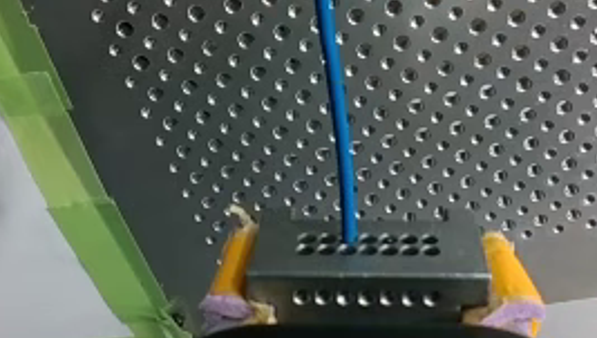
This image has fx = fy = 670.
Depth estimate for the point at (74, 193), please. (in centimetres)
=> 43 centimetres
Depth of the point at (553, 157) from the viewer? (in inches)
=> 15 inches
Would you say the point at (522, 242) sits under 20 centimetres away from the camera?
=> no
